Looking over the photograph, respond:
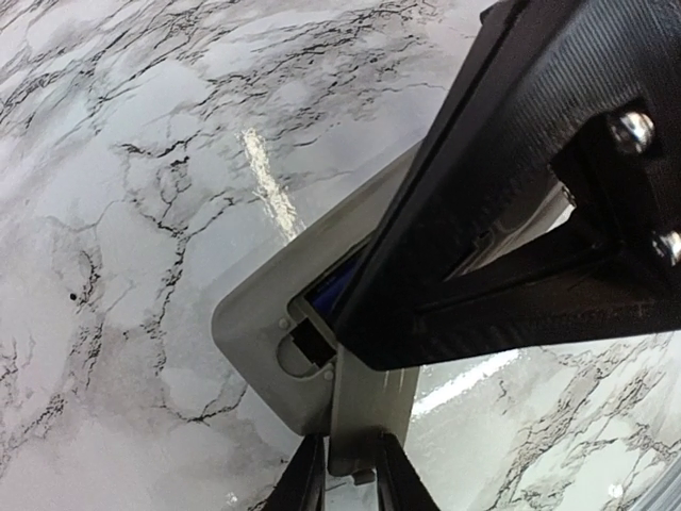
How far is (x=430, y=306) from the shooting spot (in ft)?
0.227

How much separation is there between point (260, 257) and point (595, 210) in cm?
9.3

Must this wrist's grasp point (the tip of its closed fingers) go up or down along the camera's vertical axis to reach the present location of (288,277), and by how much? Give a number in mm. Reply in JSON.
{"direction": "up", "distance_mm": 49}

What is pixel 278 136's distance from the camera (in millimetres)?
115

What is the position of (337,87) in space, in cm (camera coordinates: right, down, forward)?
(-0.3, -6.3, 11.9)

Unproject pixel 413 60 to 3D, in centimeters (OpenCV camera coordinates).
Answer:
(2.6, -7.9, 12.4)

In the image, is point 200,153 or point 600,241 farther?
point 200,153

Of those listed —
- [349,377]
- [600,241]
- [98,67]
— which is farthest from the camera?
[98,67]

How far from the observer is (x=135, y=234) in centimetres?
10.7

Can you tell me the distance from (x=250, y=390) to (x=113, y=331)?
0.169 ft

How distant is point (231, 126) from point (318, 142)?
0.031 m

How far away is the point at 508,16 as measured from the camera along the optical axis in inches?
1.91

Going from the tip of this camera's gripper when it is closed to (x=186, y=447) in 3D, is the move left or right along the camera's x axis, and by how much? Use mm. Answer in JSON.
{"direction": "left", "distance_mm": 55}

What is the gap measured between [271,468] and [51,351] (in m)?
0.091

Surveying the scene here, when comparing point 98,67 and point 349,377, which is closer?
point 349,377

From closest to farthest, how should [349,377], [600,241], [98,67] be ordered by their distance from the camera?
[600,241], [349,377], [98,67]

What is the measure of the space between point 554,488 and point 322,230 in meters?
0.140

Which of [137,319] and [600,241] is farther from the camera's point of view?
[137,319]

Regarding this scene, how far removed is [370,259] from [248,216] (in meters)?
0.060

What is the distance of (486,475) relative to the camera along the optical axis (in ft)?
0.363

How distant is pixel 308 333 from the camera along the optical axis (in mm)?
89

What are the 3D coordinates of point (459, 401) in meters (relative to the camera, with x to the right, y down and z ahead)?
(0.038, 0.047, 0.112)

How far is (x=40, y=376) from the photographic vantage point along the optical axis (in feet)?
0.318

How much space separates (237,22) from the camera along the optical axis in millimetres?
119

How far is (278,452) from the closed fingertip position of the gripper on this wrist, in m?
0.028

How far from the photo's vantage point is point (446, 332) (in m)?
0.064

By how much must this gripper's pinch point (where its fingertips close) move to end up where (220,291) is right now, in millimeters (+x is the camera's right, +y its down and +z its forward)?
(-41, -44, 15)
